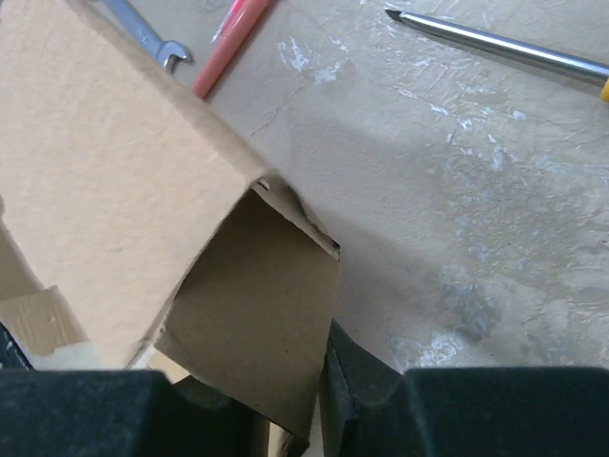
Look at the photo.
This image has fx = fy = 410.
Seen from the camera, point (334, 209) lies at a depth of 217 millimetres.
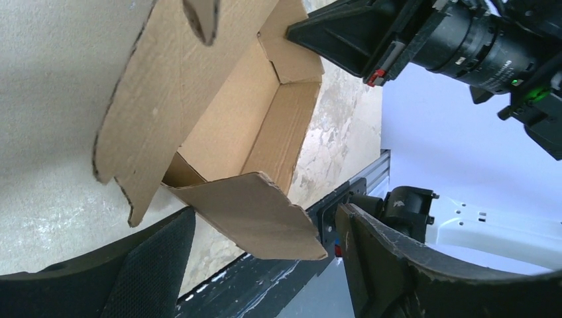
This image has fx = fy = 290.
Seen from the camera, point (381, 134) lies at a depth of 763 millimetres.
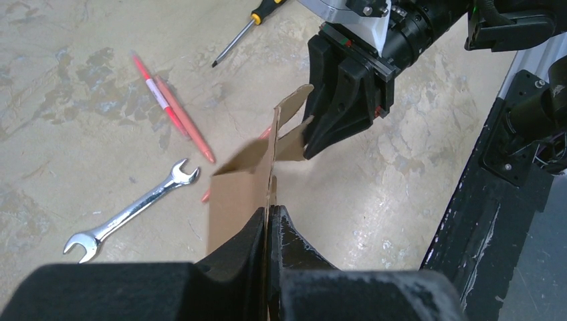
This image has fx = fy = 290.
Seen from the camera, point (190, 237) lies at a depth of 348 millimetres.
